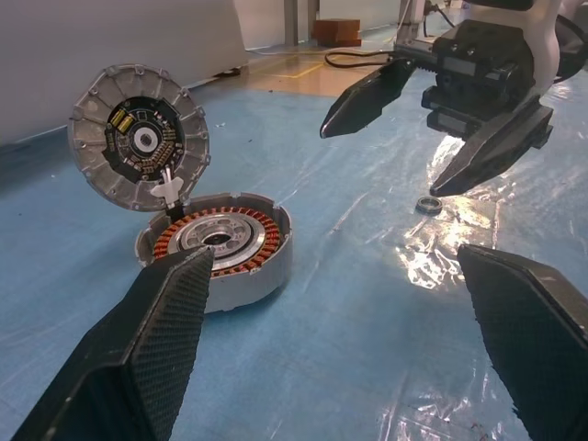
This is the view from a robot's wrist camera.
Input: How far off is the lid located at [138, 130] from whoever took this picture? I need it in millimeters. Tell me briefly.
Output: 230 mm.
Input: What's the actual width across the lid located at [138, 130]? I need it in millimeters. Tell me briefly.
Output: Around 86 mm across.
